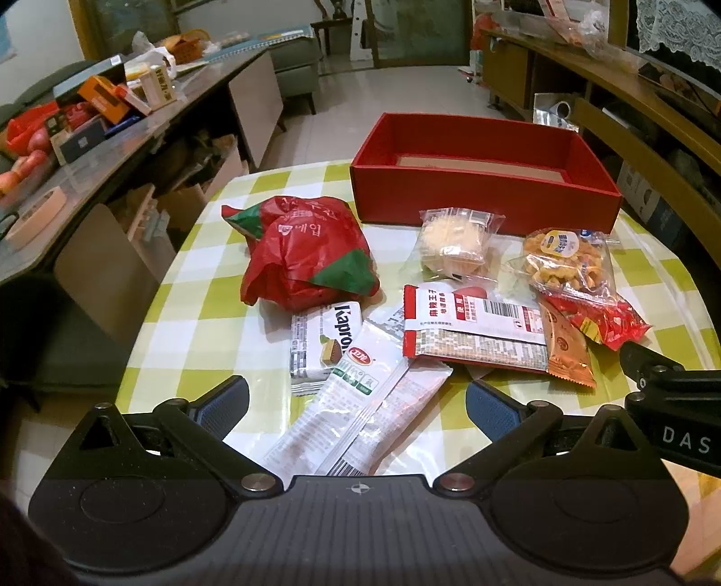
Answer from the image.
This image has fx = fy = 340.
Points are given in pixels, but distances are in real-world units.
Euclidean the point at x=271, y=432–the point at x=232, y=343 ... 9.5 cm
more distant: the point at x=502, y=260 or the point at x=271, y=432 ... The point at x=502, y=260
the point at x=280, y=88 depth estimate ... 119.6 cm
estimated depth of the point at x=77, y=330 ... 26.6 cm
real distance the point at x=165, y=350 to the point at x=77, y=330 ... 11.6 cm
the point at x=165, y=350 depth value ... 28.7 cm
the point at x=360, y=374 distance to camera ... 22.2 cm
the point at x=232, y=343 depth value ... 28.4 cm
